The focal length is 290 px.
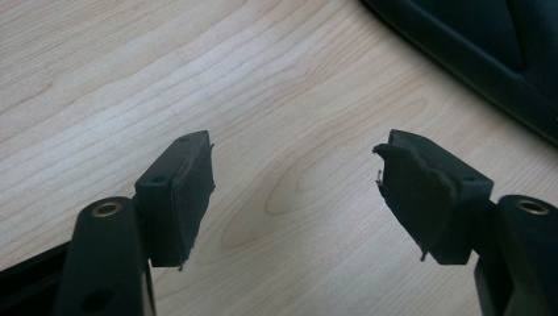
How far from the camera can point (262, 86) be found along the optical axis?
175mm

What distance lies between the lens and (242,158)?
165mm

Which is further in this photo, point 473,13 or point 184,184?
point 473,13

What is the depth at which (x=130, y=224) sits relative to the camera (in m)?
0.067

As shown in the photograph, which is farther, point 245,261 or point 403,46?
point 403,46

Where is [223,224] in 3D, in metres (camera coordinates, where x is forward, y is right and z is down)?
(0.156, -0.031, 0.036)

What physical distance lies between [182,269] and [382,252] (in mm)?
110

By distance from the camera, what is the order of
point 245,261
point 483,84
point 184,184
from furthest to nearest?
1. point 483,84
2. point 245,261
3. point 184,184

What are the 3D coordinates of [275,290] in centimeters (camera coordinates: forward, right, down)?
(15.2, -0.2, 7.0)

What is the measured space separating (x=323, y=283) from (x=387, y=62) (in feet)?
0.472

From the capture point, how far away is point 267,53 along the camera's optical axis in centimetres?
18.0

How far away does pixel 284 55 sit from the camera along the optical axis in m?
0.181

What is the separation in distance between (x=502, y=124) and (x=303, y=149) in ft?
0.448

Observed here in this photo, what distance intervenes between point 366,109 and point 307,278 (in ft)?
0.349

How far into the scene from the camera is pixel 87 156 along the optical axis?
0.155 m

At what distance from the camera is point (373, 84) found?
184 mm

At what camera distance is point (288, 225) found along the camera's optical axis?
16.0 centimetres

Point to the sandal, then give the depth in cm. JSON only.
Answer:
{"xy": [475, 45], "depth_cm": 16.8}
